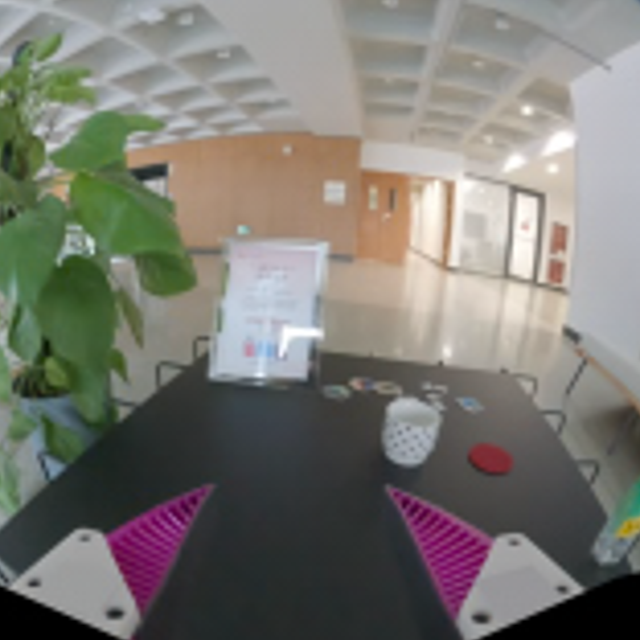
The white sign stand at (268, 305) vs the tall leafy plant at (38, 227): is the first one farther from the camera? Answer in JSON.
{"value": true}

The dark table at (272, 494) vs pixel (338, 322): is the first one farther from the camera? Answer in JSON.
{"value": false}

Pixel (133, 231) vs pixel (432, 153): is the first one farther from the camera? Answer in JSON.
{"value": false}

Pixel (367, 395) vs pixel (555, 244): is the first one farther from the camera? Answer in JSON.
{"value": false}

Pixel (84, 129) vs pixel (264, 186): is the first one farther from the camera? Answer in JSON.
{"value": false}

